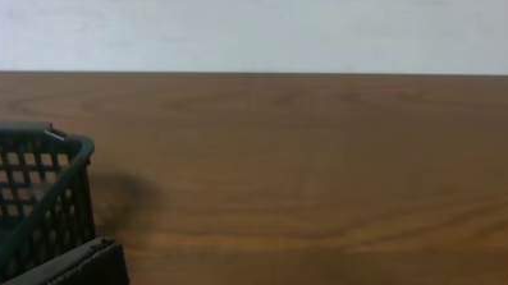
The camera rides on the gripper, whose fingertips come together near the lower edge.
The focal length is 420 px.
### Along the approach direction, how far is the black container near [0, 185] past the fingertips? In cm, please. No need to be exact. Write numbers in words.
Nineteen centimetres

### In which direction and by how much should the end effector translate sideways to align with the black container near [0, 185]? In cm, please. No need to be exact. Write numbers in words.
Left twenty-four centimetres

